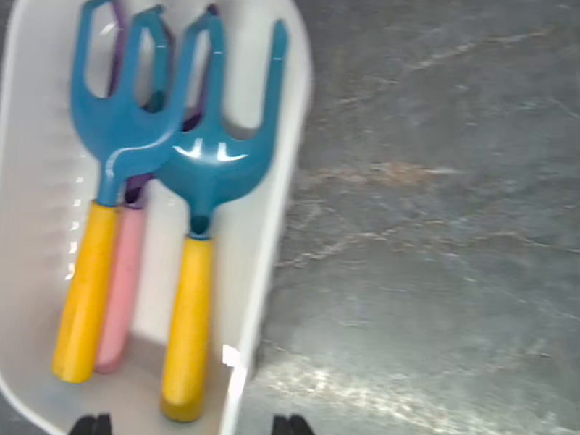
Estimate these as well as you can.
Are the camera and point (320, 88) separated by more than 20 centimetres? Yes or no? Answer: Yes.
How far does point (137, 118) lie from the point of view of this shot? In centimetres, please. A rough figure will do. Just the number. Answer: 24
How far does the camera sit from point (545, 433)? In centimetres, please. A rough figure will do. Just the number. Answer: 26
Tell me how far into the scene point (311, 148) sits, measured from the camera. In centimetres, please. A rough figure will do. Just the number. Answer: 26
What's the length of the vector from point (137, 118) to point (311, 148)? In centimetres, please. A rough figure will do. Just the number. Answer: 9
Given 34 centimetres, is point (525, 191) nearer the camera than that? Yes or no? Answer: Yes.
